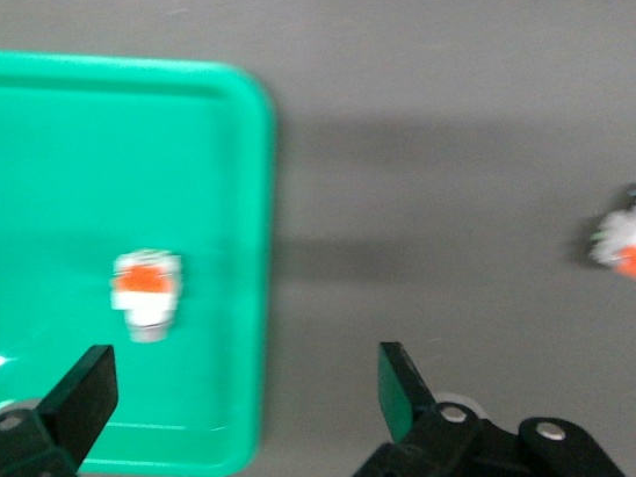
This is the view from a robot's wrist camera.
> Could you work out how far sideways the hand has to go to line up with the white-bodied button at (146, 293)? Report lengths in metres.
0.081 m to the left.
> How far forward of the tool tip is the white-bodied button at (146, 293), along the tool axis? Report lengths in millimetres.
Roughly 149 mm.
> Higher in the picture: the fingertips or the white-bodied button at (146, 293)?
The white-bodied button at (146, 293).
